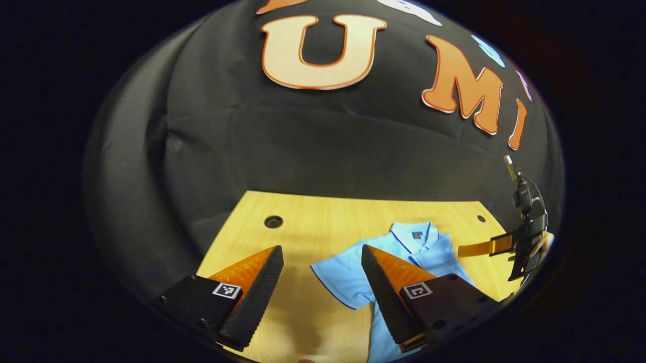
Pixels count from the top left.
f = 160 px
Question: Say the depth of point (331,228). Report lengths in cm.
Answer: Roughly 47.5 cm from the viewpoint.

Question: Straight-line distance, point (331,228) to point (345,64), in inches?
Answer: Close to 20.7 in.

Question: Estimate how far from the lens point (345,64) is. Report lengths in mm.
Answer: That's 294 mm.

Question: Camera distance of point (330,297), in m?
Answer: 0.272 m or so.

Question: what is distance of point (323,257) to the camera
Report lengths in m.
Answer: Its depth is about 0.375 m.

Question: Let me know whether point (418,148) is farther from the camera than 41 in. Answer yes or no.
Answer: no

